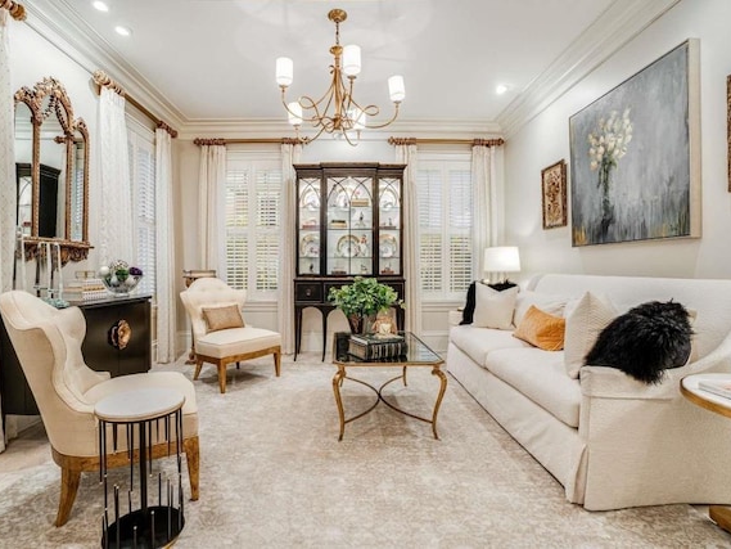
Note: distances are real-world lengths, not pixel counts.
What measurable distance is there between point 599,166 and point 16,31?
14.4 feet

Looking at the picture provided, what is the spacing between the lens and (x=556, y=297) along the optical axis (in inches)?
127

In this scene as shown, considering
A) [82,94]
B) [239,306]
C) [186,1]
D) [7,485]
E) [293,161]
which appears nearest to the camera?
[7,485]

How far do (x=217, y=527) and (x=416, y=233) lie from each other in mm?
3912

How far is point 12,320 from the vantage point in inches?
61.4

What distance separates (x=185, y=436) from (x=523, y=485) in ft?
5.60

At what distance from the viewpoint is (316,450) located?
233 centimetres

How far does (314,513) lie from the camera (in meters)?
1.74

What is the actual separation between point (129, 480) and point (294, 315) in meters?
2.86

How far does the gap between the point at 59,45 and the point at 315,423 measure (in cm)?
343

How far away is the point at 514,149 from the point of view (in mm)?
4823

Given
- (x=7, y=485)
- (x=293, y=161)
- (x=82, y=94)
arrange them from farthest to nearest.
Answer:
(x=293, y=161) → (x=82, y=94) → (x=7, y=485)

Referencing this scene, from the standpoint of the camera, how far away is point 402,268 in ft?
15.6

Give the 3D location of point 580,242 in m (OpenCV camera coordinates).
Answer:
(1.92, -0.29, 3.48)

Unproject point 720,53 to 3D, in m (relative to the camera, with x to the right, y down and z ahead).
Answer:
(1.99, -1.24, 2.21)

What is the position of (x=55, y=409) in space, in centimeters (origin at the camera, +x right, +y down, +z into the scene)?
(-132, 58, 159)

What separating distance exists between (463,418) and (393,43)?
120 inches

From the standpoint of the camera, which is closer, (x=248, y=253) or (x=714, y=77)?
(x=714, y=77)

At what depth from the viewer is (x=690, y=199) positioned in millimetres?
2385

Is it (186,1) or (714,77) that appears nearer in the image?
(714,77)

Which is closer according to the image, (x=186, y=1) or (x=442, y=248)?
(x=186, y=1)

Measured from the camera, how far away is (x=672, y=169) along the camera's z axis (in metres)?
2.51

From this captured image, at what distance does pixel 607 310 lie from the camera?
6.83 feet
